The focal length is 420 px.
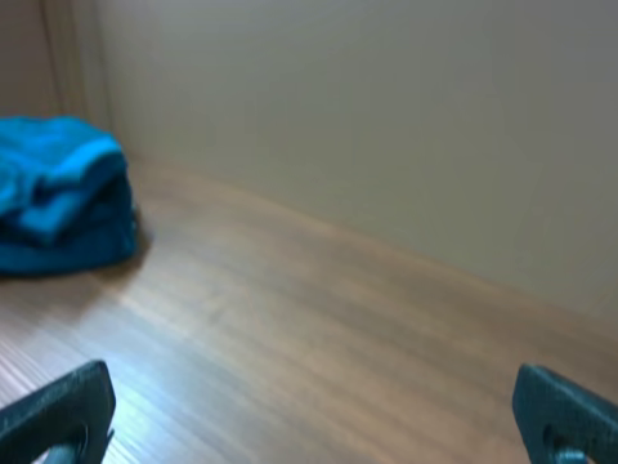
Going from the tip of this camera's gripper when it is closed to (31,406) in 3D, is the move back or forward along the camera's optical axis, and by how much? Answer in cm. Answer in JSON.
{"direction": "back", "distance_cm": 2.4}

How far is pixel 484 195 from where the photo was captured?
0.618 meters

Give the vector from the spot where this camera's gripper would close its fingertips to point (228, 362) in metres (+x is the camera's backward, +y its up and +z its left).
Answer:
(-0.392, -0.117, 0.096)

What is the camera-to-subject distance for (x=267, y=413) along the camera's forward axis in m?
0.433

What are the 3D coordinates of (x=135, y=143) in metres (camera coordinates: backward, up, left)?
(-1.029, 0.215, 0.421)

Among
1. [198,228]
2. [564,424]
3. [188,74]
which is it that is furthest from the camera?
[188,74]

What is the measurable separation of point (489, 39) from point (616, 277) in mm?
369

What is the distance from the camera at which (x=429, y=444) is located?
1.358ft

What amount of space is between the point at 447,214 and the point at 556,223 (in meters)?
0.156

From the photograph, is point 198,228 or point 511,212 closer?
point 511,212

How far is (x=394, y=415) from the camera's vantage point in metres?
0.439

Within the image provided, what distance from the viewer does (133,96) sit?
96.6 centimetres

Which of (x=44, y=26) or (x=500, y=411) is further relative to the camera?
(x=44, y=26)

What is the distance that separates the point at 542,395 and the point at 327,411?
1.278ft

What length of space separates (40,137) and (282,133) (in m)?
0.379

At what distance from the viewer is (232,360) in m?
0.491

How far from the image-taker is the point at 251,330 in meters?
0.536

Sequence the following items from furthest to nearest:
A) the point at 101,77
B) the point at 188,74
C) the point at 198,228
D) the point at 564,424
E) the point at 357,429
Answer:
the point at 101,77, the point at 188,74, the point at 198,228, the point at 357,429, the point at 564,424

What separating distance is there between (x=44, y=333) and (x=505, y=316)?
606 millimetres

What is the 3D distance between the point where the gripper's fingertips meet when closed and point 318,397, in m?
0.388

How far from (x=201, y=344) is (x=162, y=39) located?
64.8cm

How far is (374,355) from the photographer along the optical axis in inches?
20.17

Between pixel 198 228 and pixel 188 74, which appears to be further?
pixel 188 74

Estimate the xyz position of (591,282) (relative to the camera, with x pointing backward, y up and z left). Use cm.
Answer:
(-58.2, -7.3, -40.7)

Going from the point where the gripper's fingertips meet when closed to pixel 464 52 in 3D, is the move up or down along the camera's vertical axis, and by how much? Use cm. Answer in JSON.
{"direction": "up", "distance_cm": 27.9}

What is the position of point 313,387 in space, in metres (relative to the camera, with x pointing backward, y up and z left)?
(-0.466, -0.173, -0.006)

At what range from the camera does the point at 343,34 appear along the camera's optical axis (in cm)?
64.0
